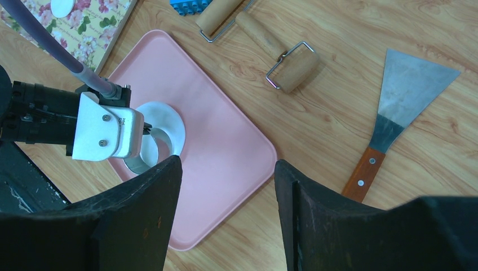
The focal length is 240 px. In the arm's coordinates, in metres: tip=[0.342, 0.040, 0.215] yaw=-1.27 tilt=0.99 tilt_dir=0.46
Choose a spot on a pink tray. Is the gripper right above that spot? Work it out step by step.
Pink tray: at (229, 154)
Going straight down, the gripper lands at: (267, 159)
Gap right in the image ~ -0.055 m
Gap up in the image ~ 0.008 m
Image right, in the arm's axes = (cos(yaw), sin(yaw)) = (cos(-1.27), sin(-1.27)) = (0.296, -0.955)
Image up, in the arm's axes = (-sin(yaw), cos(yaw)) = (0.955, 0.296)
Move = gap right * image right + gap up * image up = -0.055 * (0.296, -0.955) + 0.008 * (0.955, 0.296) = (-0.009, 0.055) m
Target = tip + move = (0.342, 0.040) + (-0.009, 0.055) = (0.333, 0.095) m
Distance to move = sqrt((-0.009)**2 + 0.055**2) = 0.056 m
Lined up (within 0.02 m)? 0.056 >= 0.02, so no
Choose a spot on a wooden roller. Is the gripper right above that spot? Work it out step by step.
Wooden roller: at (204, 23)
Going straight down, the gripper lands at: (267, 159)
Gap right in the image ~ -0.084 m
Gap up in the image ~ 0.198 m
Image right, in the arm's axes = (cos(yaw), sin(yaw)) = (cos(-1.27), sin(-1.27)) = (0.296, -0.955)
Image up, in the arm's axes = (-sin(yaw), cos(yaw)) = (0.955, 0.296)
Move = gap right * image right + gap up * image up = -0.084 * (0.296, -0.955) + 0.198 * (0.955, 0.296) = (0.164, 0.139) m
Target = tip + move = (0.342, 0.040) + (0.164, 0.139) = (0.506, 0.179) m
Distance to move = sqrt(0.164**2 + 0.139**2) = 0.215 m
Lined up (within 0.02 m)? 0.215 >= 0.02, so no
